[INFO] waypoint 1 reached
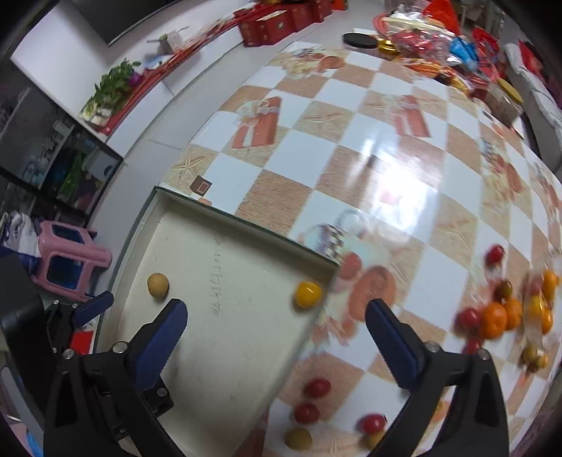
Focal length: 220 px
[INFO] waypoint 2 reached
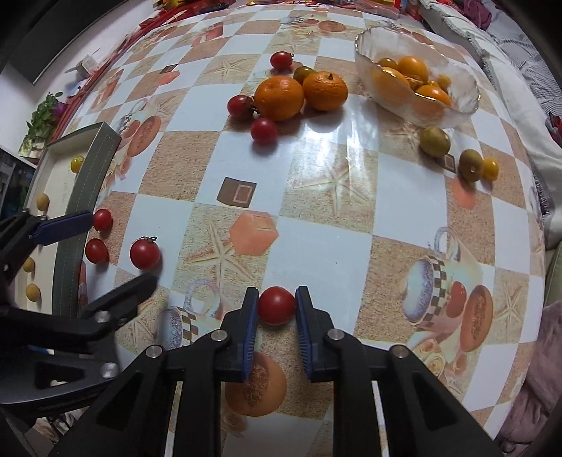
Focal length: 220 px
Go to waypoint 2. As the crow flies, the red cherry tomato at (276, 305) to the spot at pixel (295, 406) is 7.7 cm.
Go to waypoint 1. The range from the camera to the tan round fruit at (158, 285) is 19.0 cm.
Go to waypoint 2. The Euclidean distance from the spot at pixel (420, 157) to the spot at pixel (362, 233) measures 8.7 cm.
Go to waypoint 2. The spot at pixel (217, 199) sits 14.7 cm from the camera.
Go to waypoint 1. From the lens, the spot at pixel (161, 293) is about 19.3 cm away.
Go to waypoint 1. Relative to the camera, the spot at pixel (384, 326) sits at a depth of 8.3 cm.
